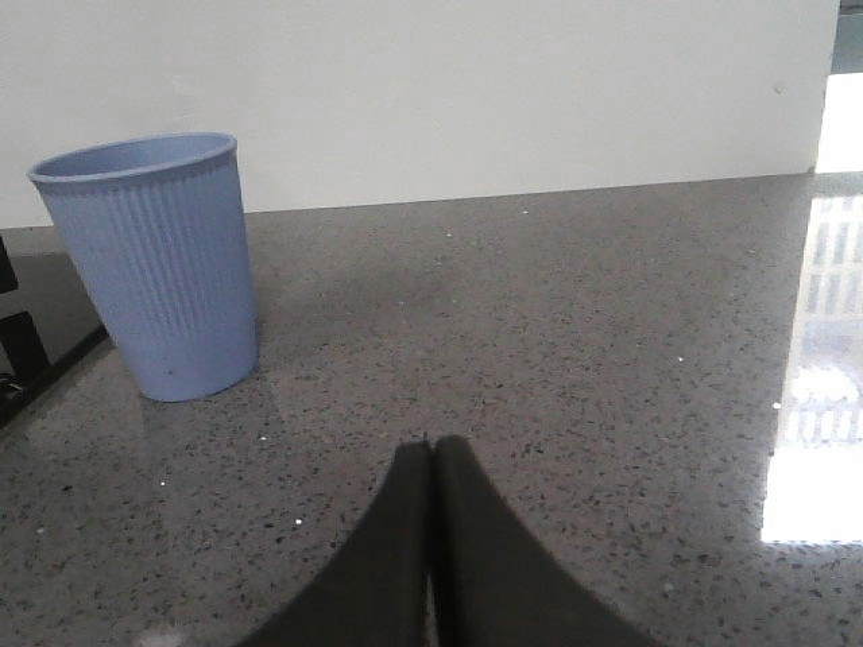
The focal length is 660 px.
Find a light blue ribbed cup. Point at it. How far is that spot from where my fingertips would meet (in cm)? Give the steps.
Where the fingertips would meet: at (440, 488), depth ≈ 11.7 cm
Light blue ribbed cup: at (144, 209), depth ≈ 25.5 cm
Forward = object depth − fingertip depth = 25.5 − 11.7 = 13.8 cm
Right of the fingertips ≈ -11.3 cm
Down from the fingertips ≈ -7.0 cm
Distance = √(forward² + right² + down²) = √(13.8² + (-11.3)² + (-7.0)²) = 19.2 cm
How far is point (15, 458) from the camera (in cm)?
27.5
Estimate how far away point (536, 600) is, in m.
0.07
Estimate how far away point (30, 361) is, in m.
0.34
